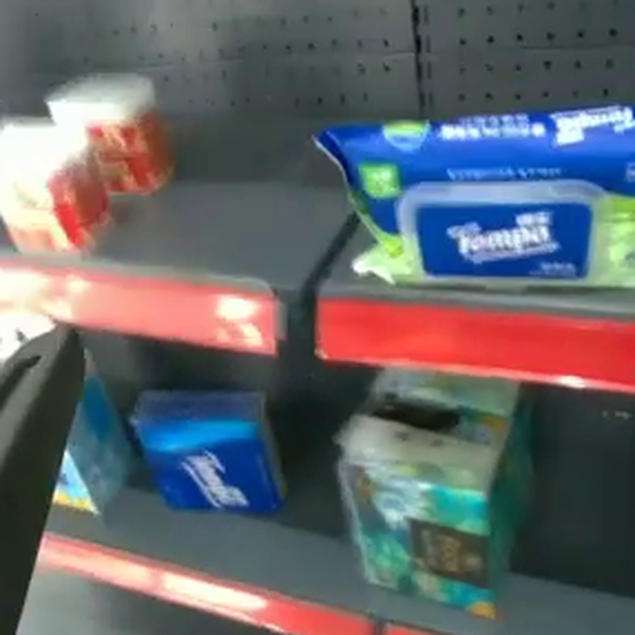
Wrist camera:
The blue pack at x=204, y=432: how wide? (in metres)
My estimate is 0.140 m.

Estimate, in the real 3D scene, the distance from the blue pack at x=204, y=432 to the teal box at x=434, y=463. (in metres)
Looks like 0.252 m.

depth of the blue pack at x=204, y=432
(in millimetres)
Somewhere near 728 mm.

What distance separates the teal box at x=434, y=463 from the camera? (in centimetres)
The camera is 58.5 cm from the teal box at x=434, y=463.

